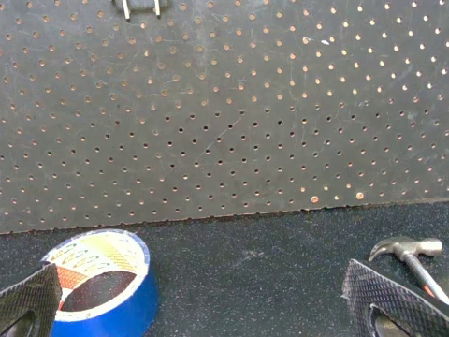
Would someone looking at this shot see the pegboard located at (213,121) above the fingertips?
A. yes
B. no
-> A
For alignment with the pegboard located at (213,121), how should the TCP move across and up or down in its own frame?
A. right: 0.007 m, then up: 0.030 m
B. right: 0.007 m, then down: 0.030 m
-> B
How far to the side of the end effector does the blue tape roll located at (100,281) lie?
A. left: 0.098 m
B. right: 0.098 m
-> A
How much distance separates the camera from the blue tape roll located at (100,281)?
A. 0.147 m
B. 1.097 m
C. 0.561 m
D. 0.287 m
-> D
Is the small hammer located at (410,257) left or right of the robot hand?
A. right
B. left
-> A
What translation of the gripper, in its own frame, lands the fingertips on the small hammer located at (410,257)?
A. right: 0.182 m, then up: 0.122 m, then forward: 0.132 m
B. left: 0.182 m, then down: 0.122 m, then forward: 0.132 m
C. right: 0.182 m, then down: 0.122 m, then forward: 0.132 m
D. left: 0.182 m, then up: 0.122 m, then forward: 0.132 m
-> C
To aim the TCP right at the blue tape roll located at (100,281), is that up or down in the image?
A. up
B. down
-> B
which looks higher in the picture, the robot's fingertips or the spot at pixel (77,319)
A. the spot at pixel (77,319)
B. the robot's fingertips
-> B
